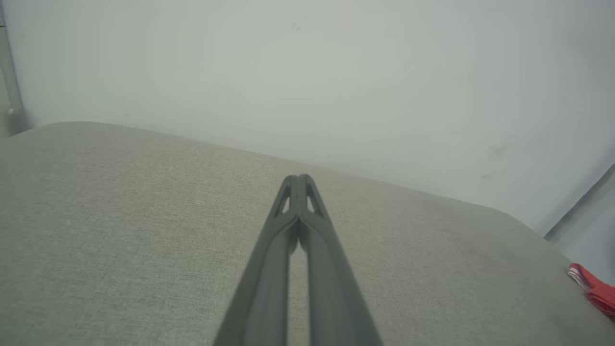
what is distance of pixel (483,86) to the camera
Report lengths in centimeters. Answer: Roughly 65.5 cm from the viewpoint.
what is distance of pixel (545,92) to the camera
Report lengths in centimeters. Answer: Roughly 68.0 cm from the viewpoint.
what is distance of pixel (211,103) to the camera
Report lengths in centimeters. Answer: Roughly 61.8 cm from the viewpoint.
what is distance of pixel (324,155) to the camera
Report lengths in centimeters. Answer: Roughly 71.4 cm from the viewpoint.
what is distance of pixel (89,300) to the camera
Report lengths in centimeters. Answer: Roughly 17.1 cm from the viewpoint.
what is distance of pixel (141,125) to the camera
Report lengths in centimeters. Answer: Roughly 63.2 cm from the viewpoint.
